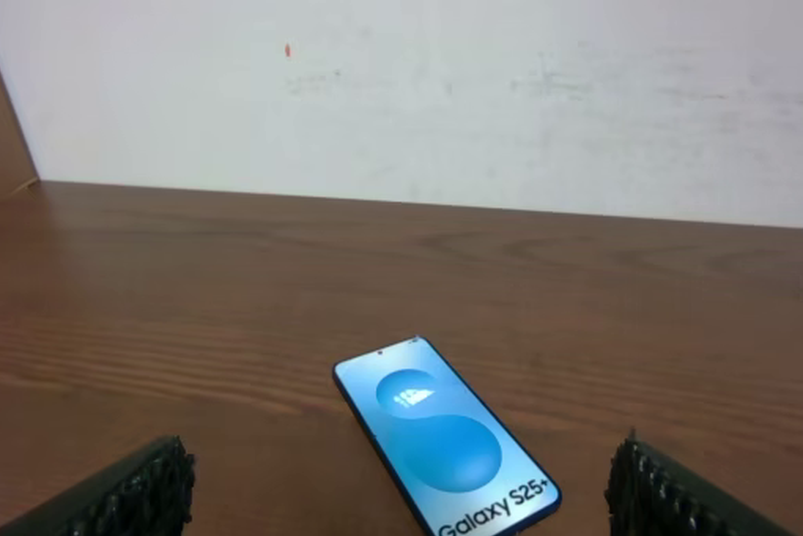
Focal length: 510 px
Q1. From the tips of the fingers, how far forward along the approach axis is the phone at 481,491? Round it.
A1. 12 centimetres along the approach axis.

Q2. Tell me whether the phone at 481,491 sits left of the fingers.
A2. no

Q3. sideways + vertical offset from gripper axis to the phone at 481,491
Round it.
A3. Go 4 centimetres right and 14 centimetres down.

